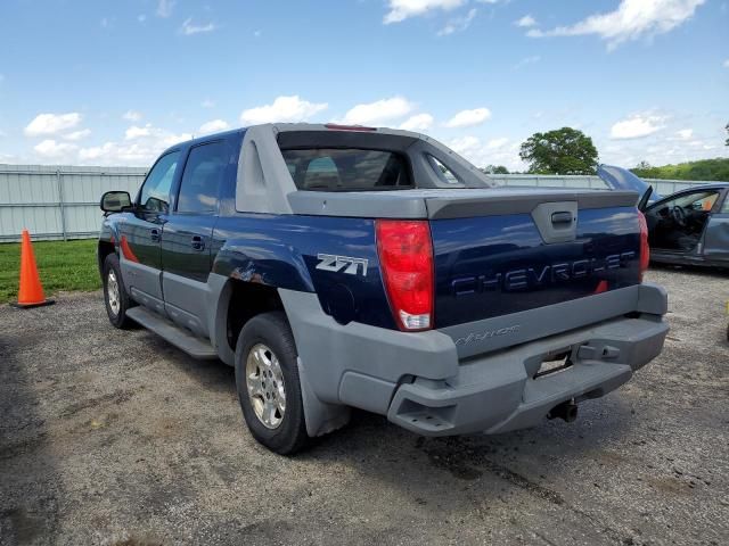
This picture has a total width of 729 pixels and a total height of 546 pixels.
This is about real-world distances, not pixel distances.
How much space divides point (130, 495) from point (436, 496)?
1.56m

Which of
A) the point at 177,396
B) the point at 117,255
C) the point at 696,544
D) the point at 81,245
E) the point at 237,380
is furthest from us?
the point at 81,245

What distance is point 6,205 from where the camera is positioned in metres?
18.7

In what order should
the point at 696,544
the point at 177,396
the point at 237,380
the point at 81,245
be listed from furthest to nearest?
the point at 81,245
the point at 177,396
the point at 237,380
the point at 696,544

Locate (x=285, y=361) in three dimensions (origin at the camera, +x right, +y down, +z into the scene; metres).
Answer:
(-0.42, 0.47, 3.02)

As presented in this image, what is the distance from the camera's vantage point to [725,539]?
2.48 m

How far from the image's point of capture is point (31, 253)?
7598mm

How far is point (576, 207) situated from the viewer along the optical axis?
295 cm

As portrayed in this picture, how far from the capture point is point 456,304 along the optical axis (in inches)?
98.3

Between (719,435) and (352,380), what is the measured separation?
249 cm

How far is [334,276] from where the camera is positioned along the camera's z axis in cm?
265

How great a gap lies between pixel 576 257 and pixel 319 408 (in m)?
1.54

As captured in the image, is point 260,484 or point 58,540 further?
point 260,484

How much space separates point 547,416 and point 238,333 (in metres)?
2.07

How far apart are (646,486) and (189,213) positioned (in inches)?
134

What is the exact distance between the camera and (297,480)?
3031 mm

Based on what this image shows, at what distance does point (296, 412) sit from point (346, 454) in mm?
516

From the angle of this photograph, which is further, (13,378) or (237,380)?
(13,378)

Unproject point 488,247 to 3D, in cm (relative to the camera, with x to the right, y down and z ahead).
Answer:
(56, -12, 258)

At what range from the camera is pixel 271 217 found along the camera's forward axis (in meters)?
3.19

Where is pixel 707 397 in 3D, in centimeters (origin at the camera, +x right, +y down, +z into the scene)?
(251, 91, 416)

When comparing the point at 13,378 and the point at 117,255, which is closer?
the point at 13,378

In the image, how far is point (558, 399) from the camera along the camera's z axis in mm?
2705
